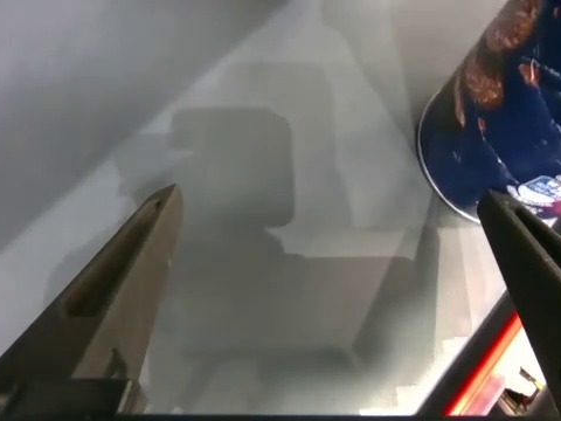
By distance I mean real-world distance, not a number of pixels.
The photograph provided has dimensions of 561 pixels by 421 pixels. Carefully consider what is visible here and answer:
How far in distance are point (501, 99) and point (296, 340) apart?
0.10 m

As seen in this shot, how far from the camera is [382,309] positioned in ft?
0.44

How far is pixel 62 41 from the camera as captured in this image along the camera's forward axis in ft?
0.54

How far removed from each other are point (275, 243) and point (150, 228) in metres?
0.05

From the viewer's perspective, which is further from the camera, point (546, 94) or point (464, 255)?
point (464, 255)

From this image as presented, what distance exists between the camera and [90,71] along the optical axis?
0.16 metres

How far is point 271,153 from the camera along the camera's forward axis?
0.15 metres

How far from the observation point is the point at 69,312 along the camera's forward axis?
3.17 inches

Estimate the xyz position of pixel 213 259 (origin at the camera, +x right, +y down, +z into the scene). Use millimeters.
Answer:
(-24, 18, 139)

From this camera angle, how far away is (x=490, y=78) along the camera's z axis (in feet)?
0.34

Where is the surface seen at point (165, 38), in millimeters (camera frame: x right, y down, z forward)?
(-47, -71, 162)

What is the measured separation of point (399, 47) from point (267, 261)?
104 millimetres

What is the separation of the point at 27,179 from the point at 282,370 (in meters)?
0.12

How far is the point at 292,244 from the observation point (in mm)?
139

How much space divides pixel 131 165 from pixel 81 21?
69 mm

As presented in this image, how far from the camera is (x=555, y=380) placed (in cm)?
8.4

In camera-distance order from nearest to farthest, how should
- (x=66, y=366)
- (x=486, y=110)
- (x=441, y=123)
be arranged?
1. (x=66, y=366)
2. (x=486, y=110)
3. (x=441, y=123)

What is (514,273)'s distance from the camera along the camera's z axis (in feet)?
0.34

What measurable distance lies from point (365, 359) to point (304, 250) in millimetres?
43

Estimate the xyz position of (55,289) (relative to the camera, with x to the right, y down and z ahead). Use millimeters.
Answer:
(-79, 28, 138)

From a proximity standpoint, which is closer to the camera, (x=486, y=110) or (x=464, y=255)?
(x=486, y=110)

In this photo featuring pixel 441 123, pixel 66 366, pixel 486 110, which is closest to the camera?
pixel 66 366

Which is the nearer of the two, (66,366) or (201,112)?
(66,366)
